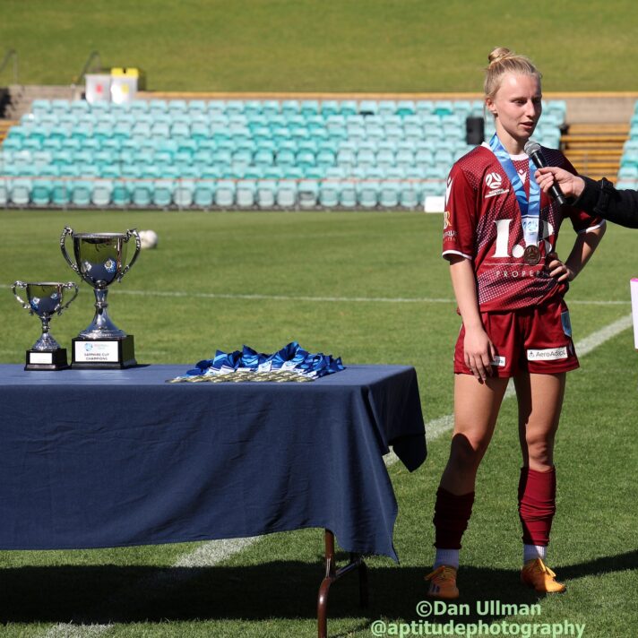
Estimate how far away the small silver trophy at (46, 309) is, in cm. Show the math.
Edges: (45, 281), (45, 370)
Physical size ≈ 31.2 cm
Size in pixels = 370 - 281 = 89 px
Focal length ≈ 2620 px
Distance from the camera = focal length × physical size / size in pixels = 2620 × 31.2 / 89 = 918.5 cm
